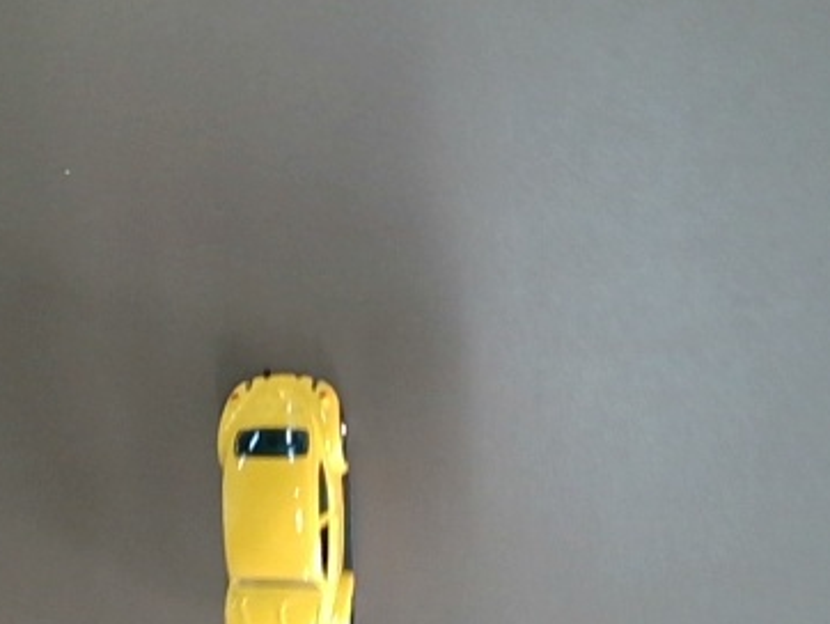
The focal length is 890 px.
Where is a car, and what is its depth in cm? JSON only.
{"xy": [287, 547], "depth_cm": 30.2}
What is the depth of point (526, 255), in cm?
31.2
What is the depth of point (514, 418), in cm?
31.8
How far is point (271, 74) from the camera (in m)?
0.322
